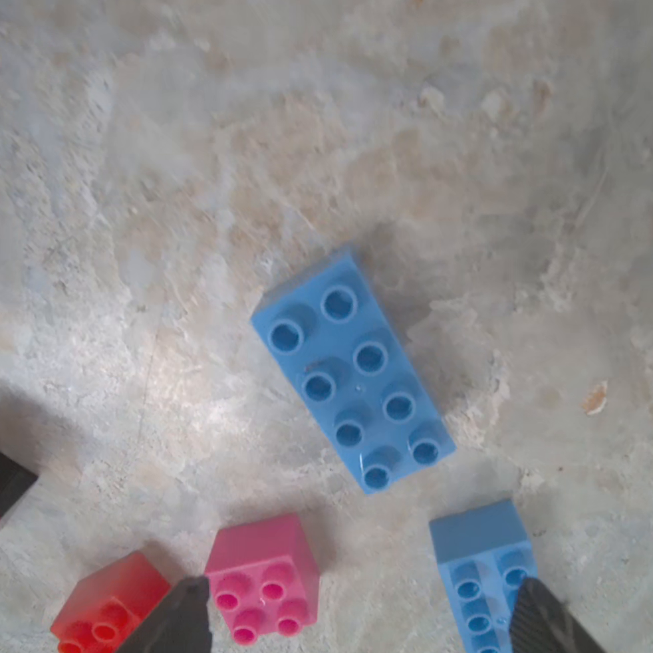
- Gripper needs to face the blue brick at pixel (318,320). What's the shift across and up/down?
- 1.1 centimetres to the left, 3.9 centimetres up.
- To get my fingers lined up with the pink brick at pixel (261,566), which way and how far do I move sideways?
- 3.3 centimetres to the left.
- distance camera the pink brick at pixel (261,566)
- About 15.2 centimetres.
